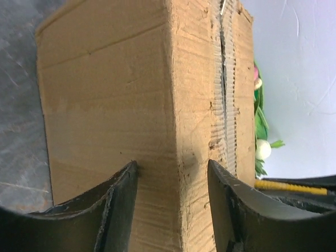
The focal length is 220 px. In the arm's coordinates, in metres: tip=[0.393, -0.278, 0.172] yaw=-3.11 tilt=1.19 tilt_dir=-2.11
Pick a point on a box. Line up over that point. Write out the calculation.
Box: at (132, 86)
Going straight down, the gripper lands at: (171, 166)
Offset right in the image ≈ -0.016 m
Offset up in the image ≈ 0.055 m
Image right, in the arm's axes = (cos(yaw), sin(yaw)) = (cos(-3.11), sin(-3.11)) = (-1.000, -0.032)
Image up, in the arm's axes = (-sin(yaw), cos(yaw)) = (0.032, -1.000)
Move = offset right · image right + offset up · image up = -0.016 · (-1.000, -0.032) + 0.055 · (0.032, -1.000) = (0.018, -0.054) m
Goal = tip + move = (0.393, -0.278) + (0.018, -0.054) = (0.411, -0.332) m
Length of the move = √(0.018² + (-0.054)²) = 0.057 m
Lined up already (within 0.02 m)? 0.057 ≥ 0.02, so no
